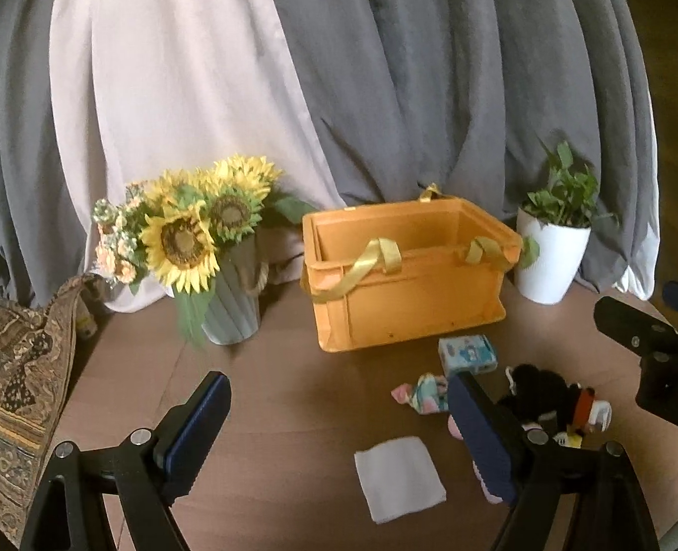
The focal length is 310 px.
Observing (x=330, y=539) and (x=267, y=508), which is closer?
(x=330, y=539)

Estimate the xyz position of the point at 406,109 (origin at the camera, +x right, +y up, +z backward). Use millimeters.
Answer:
(107, 267, -430)

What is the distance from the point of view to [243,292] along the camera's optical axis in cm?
41.1

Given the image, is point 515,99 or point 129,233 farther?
point 515,99

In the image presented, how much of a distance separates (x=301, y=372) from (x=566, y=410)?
1.087ft

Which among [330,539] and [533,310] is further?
[533,310]

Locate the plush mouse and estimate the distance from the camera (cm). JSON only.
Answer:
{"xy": [549, 403], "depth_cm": 25.1}

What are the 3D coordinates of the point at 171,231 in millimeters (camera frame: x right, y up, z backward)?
(-177, 49, -288)

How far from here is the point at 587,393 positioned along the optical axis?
8.80 inches

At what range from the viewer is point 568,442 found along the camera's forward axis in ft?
0.684

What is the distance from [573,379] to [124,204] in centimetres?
63.2

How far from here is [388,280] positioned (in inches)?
14.18

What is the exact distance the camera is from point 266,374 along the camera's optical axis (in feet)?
1.291

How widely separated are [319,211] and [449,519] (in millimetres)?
465

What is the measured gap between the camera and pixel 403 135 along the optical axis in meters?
0.449

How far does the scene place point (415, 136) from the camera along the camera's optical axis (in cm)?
46.0

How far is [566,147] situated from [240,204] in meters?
0.527

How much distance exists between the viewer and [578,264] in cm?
40.9

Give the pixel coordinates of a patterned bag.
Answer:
[10, 391]
